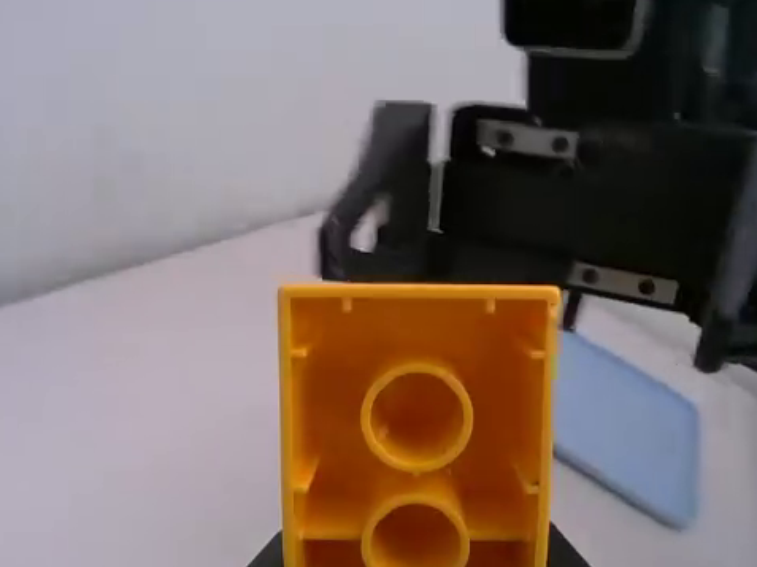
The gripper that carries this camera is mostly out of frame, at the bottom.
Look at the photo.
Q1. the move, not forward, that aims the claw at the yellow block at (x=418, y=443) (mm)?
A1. 0mm right; 25mm up

